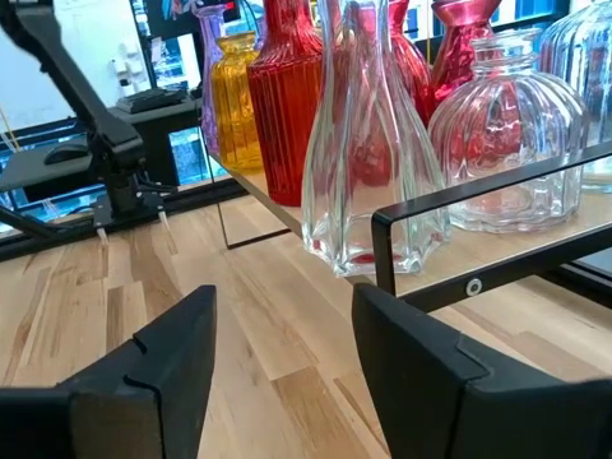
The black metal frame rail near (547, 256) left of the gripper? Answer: no
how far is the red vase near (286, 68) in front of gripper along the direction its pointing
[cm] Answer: 15.6 cm from the fingertips.
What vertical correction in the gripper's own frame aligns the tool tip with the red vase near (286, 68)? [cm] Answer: The gripper's vertical error to the red vase near (286, 68), expressed in its own frame, is 6.0 cm up.
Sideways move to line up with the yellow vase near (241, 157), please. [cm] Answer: Roughly 1.6 cm to the left.
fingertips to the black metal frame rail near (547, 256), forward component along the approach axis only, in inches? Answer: The black metal frame rail near (547, 256) is 2.3 in ahead.
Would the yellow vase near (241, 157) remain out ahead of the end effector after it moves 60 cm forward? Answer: no
